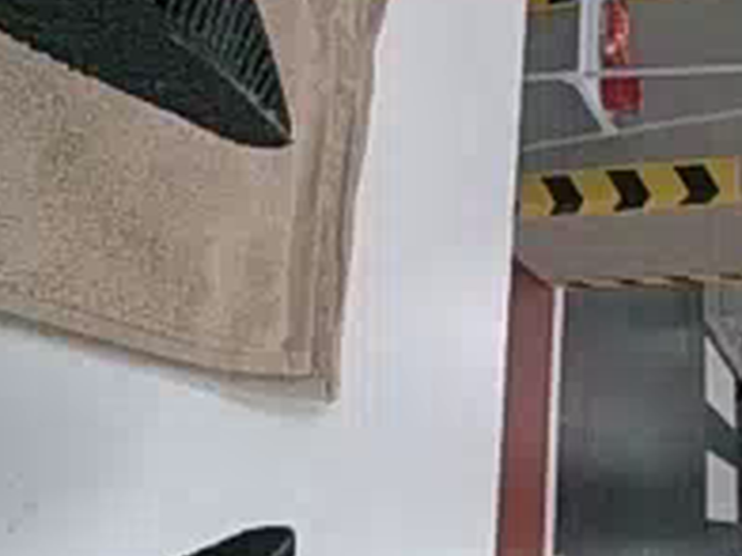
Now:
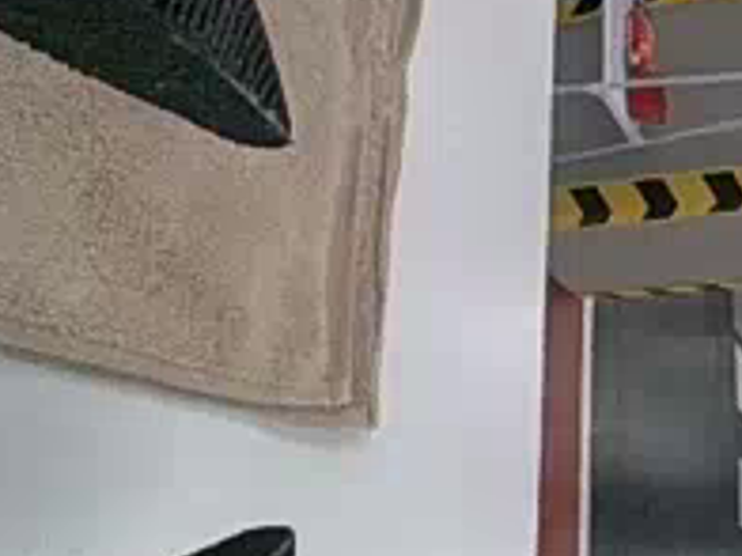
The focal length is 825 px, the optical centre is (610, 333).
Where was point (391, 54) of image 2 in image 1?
[358, 31]
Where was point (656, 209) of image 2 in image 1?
[628, 200]
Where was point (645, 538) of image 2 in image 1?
[611, 530]
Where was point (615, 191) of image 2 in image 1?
[587, 180]
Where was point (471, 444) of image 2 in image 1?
[431, 421]
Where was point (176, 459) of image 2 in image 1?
[133, 422]
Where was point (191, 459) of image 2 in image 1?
[148, 422]
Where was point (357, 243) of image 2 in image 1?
[320, 217]
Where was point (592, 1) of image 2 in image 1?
out of view
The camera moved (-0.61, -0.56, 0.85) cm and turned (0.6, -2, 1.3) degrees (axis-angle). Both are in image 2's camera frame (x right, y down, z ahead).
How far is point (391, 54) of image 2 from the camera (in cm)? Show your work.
Same point in image 1: (358, 31)
Lens distortion: small
Without the rotation = (358, 31) rotated by (-0.6, 2, -1.3) degrees = (383, 49)
Shift in x = 383 - 391 = -8 px, too small to triangulate
Depth ≈ 38.8 cm
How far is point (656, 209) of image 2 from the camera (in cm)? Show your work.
Same point in image 1: (628, 200)
Lens distortion: small
Without the rotation = (628, 200) rotated by (-0.6, 2, -1.3) degrees = (654, 208)
Shift in x = 654 - 656 = -2 px, too small to triangulate
Depth ≈ 225.0 cm
